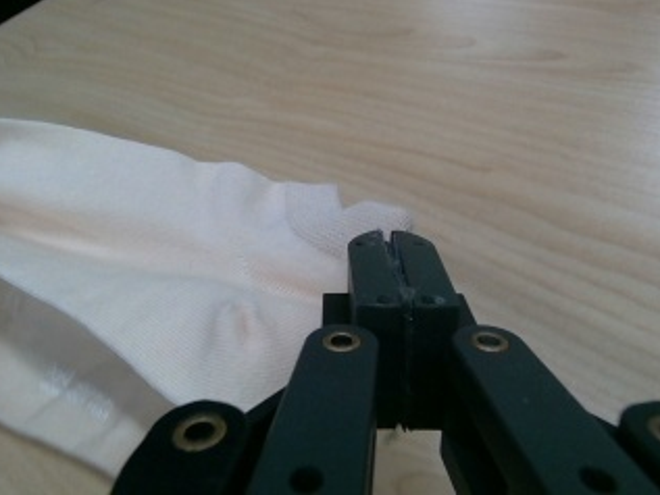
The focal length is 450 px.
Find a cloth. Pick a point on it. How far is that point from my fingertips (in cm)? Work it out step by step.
Where the fingertips would meet: pixel (386, 271), depth ≈ 11.2 cm
Cloth: pixel (159, 261), depth ≈ 16.2 cm
Ahead = object depth - fingertip depth = 16.2 - 11.2 = 5.0 cm
Right of the fingertips ≈ -7.8 cm
Down from the fingertips ≈ -0.1 cm
Distance = √(ahead² + right² + down²) = √(5.0² + (-7.8)² + (-0.1)²) = 9.3 cm
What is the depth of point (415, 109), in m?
0.23
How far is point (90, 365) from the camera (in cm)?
17.3
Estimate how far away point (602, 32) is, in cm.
24.7
